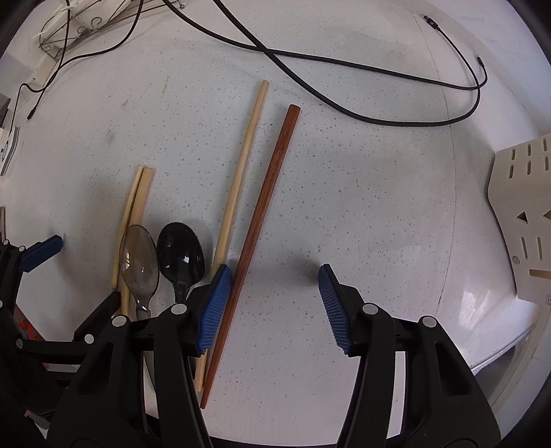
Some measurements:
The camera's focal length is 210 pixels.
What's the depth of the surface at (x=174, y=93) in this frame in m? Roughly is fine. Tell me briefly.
Somewhere near 0.13m.
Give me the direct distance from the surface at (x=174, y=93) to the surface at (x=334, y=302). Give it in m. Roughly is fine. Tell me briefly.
Roughly 0.18m in a straight line.
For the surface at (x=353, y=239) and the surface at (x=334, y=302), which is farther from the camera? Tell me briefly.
The surface at (x=353, y=239), I'd say.
